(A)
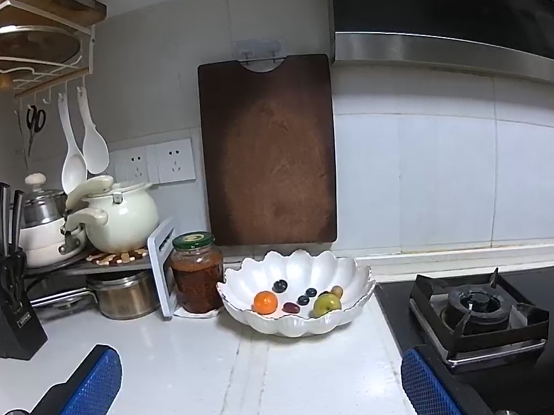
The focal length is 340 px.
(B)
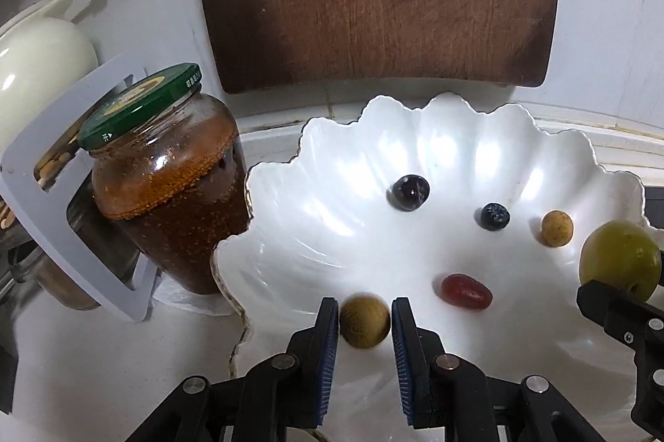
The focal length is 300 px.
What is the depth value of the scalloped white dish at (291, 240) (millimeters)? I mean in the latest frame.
Around 179 millimetres.

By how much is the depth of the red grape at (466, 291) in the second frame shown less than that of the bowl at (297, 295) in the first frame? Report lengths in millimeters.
521 millimetres.

